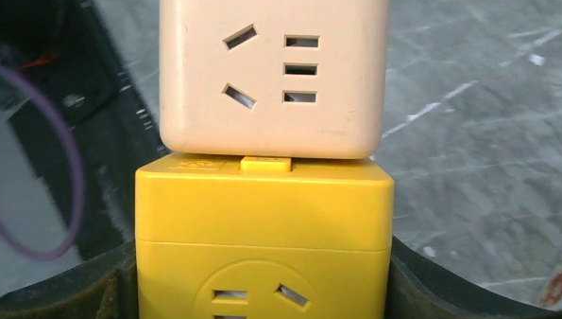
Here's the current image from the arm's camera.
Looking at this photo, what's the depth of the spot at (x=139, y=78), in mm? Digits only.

349

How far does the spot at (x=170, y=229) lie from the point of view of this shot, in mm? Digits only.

91

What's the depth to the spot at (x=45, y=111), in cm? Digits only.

37.0

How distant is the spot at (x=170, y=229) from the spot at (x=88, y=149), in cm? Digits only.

30.5

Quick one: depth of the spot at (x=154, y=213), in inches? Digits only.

3.6

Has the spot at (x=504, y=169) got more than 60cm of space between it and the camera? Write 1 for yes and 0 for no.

0

